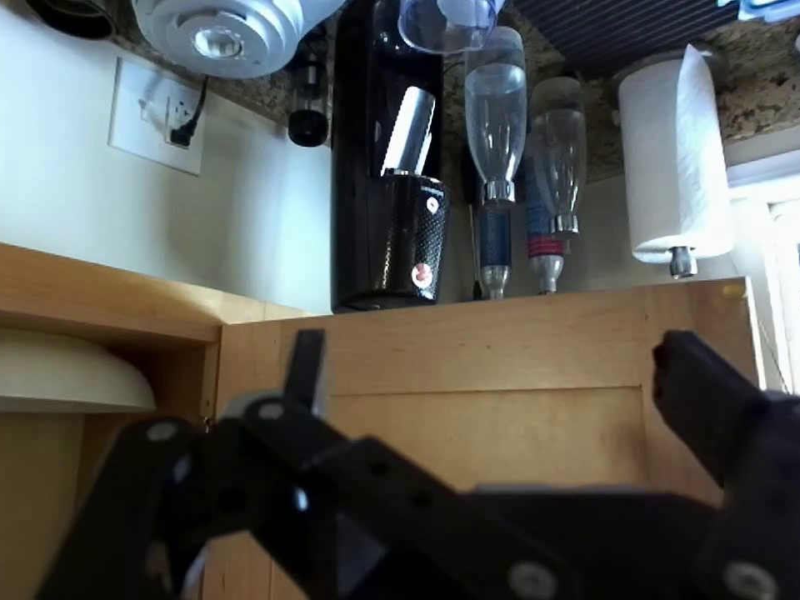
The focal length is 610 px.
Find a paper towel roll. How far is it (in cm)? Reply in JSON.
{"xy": [668, 119], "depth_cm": 91.5}
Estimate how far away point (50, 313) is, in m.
0.39
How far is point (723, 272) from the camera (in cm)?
100.4
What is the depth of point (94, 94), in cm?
74.9
